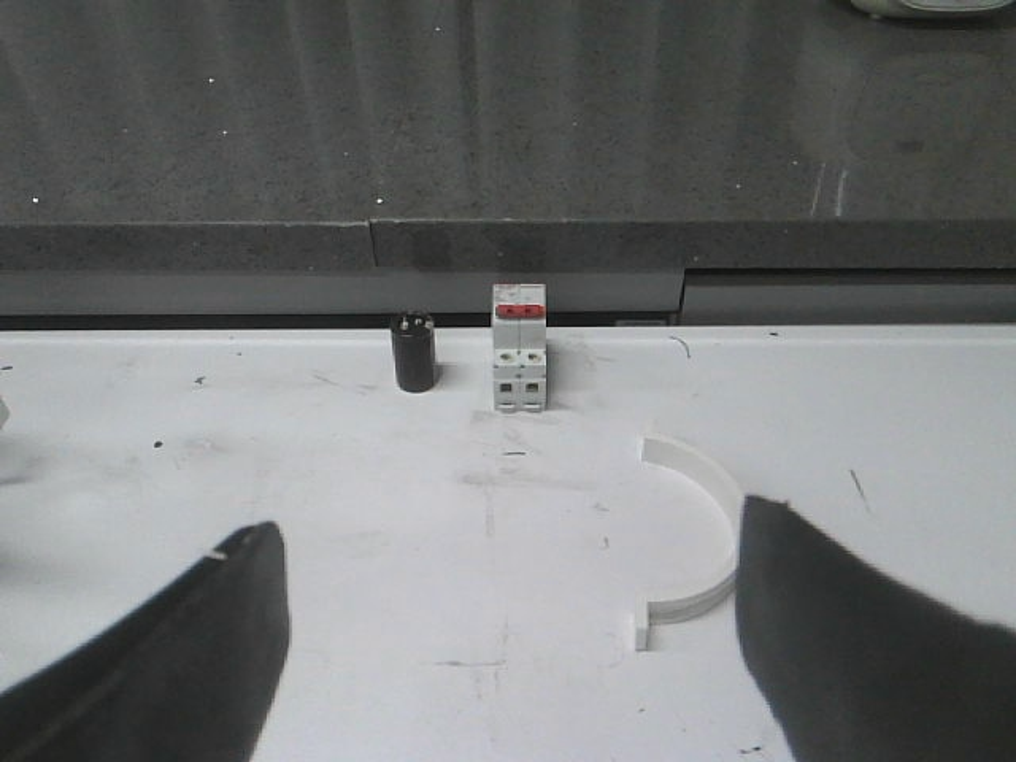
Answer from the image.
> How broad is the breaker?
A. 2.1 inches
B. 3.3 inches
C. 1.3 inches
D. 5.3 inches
C
